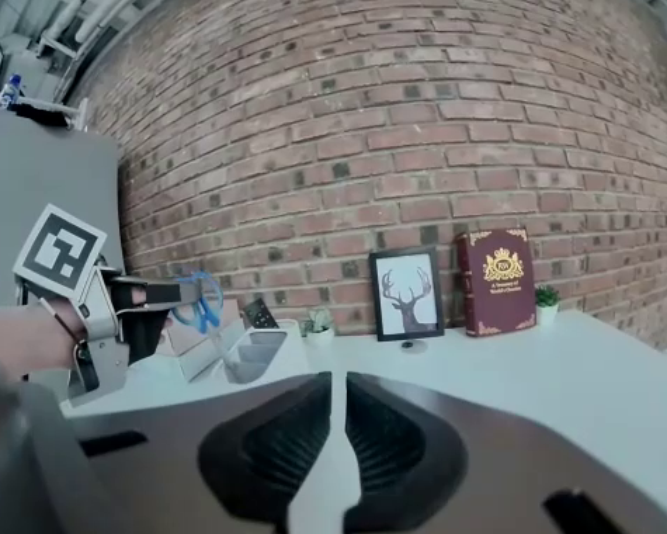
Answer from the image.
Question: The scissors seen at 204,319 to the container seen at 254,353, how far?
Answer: Roughly 126 mm.

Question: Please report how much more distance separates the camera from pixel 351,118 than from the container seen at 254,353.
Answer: Roughly 119 mm.

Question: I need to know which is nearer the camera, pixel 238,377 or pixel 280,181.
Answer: Pixel 238,377.

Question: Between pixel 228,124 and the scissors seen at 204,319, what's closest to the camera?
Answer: The scissors seen at 204,319.

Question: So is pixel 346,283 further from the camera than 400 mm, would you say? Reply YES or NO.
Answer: YES.

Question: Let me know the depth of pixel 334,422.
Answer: Roughly 248 mm.

